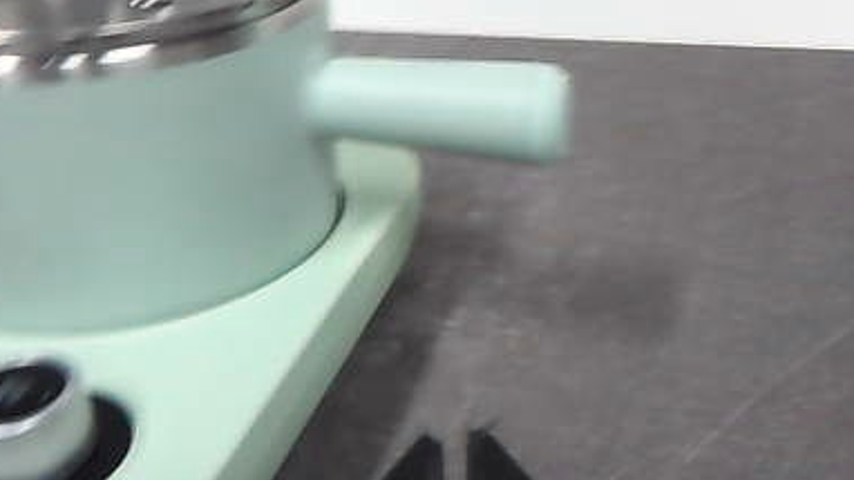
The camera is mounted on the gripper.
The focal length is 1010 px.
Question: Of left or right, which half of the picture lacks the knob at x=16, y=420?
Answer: Right

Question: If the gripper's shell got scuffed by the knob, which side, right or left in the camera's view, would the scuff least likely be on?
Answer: Right

